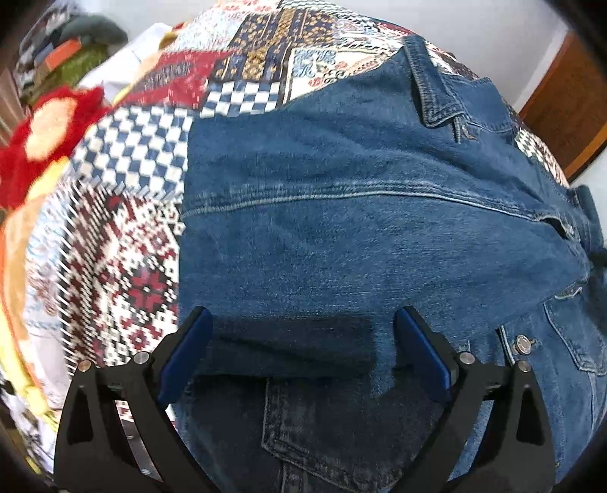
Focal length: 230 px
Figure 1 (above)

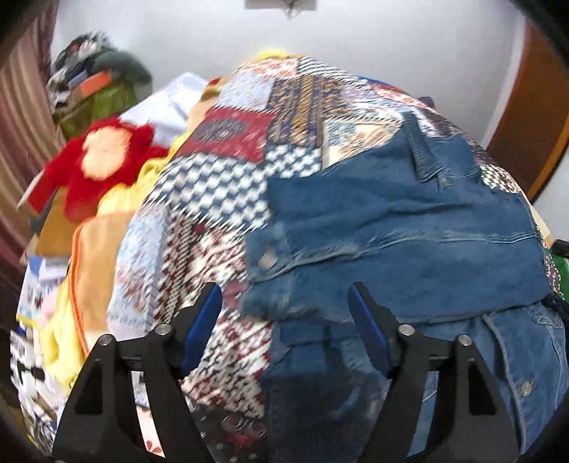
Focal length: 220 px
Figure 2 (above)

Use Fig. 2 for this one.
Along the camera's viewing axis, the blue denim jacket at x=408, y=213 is 235 millimeters out.
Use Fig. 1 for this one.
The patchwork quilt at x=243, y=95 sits 220 millimeters from the camera.
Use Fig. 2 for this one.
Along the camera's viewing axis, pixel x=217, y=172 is 294 millimeters out.
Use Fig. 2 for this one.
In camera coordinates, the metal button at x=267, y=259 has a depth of 221 millimeters.
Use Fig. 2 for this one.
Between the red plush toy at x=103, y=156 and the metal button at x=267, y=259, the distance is 402 millimeters.
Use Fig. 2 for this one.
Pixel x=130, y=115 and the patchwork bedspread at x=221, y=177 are 563 millimeters apart.
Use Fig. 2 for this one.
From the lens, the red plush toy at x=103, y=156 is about 310 millimeters away.
